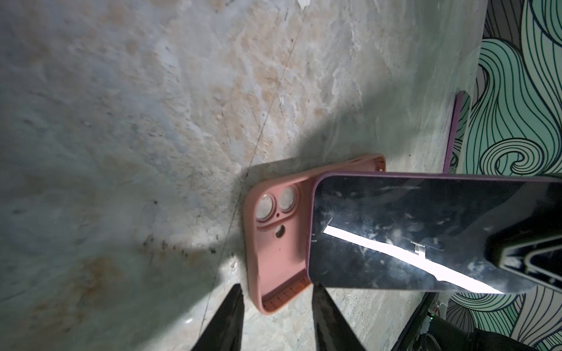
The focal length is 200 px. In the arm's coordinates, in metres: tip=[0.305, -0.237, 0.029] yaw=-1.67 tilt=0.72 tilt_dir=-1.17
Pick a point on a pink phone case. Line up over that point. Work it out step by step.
Pink phone case: at (276, 252)
Going straight down, the gripper lands at: (256, 277)
Offset right in the image ~ 0.019 m
Offset up in the image ~ 0.005 m
Image right, in the arm's axes = (cos(yaw), sin(yaw)) = (cos(-1.67), sin(-1.67)) = (-0.099, -0.995)
Image up, in the arm's axes = (-sin(yaw), cos(yaw)) = (0.995, -0.099)
Move = offset right * image right + offset up * image up = 0.019 * (-0.099, -0.995) + 0.005 * (0.995, -0.099) = (0.003, -0.019) m
New position = tip + move = (0.305, -0.237) + (0.003, -0.019) = (0.308, -0.256) m
Length of the move = sqrt(0.003**2 + (-0.019)**2) = 0.019 m
Lined up before the move (within 0.02 m)? 0.019 < 0.02, so yes
